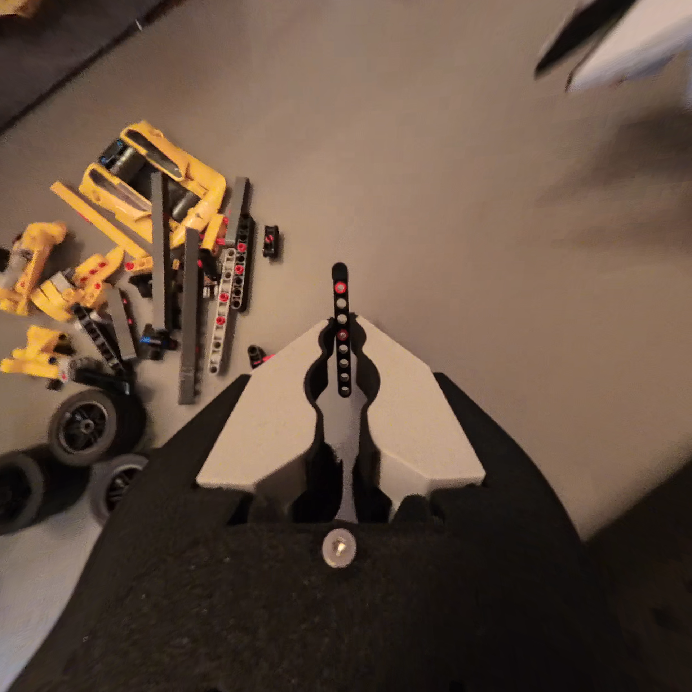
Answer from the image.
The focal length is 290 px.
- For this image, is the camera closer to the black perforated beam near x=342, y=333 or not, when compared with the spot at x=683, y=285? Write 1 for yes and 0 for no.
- 1
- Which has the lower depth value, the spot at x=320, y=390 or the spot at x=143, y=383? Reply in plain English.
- That would be the spot at x=320, y=390.
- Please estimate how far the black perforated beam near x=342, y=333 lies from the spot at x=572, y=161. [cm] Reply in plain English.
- Somewhere around 20.3 cm.
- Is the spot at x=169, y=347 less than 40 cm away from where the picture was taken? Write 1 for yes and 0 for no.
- 1
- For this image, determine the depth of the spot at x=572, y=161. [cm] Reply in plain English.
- Estimated at 19.8 cm.
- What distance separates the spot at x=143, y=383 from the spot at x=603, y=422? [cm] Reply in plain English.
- Best guess: 28.5 cm.
